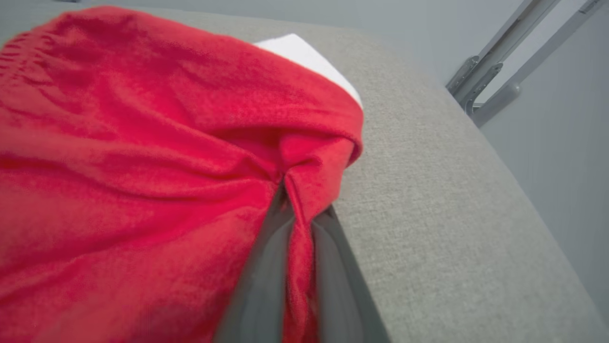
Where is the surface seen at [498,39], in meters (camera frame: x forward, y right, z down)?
(0.583, 0.513, -0.338)

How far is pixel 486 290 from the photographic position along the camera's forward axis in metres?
0.13

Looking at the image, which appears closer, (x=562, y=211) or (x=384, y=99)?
(x=384, y=99)

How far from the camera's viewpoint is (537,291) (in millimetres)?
137

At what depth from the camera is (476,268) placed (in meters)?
0.14

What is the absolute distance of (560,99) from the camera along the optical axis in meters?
0.43

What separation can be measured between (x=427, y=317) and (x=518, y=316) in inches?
2.41

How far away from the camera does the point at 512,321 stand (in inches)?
4.86

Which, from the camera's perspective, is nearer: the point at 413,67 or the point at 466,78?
the point at 413,67

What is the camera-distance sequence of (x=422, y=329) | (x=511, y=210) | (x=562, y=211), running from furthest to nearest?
(x=562, y=211) → (x=511, y=210) → (x=422, y=329)

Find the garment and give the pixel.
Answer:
[119, 167]

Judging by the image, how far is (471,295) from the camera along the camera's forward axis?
0.13 meters

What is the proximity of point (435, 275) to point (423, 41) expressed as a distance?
0.62m

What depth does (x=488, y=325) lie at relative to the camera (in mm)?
120

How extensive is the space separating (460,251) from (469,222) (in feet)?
0.08

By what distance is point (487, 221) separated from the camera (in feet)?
0.52

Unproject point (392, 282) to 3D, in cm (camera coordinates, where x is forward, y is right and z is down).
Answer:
(12.3, 4.8, 6.1)

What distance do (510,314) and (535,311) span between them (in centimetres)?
2.2
